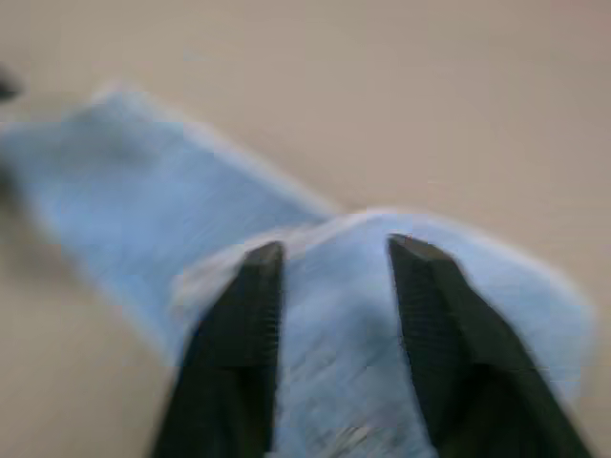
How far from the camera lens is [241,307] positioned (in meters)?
0.070

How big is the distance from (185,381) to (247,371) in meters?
0.010

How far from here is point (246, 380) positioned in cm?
6.0

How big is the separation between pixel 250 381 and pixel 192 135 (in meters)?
0.213

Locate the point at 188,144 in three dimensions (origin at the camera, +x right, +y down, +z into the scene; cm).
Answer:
(-7.1, -5.3, 24.0)

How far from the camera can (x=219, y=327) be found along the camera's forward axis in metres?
0.067

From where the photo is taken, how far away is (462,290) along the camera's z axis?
7.1cm

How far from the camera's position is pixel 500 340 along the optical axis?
0.205 feet

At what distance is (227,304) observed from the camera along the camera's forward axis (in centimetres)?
7.1

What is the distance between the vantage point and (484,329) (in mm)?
63

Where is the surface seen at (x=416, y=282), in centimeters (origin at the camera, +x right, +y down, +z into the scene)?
(2.5, 1.2, 8.2)

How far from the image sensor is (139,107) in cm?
26.8

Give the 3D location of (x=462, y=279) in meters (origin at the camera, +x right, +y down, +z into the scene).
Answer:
(0.032, 0.010, 0.074)

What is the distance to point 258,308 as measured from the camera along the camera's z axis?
6.9 cm
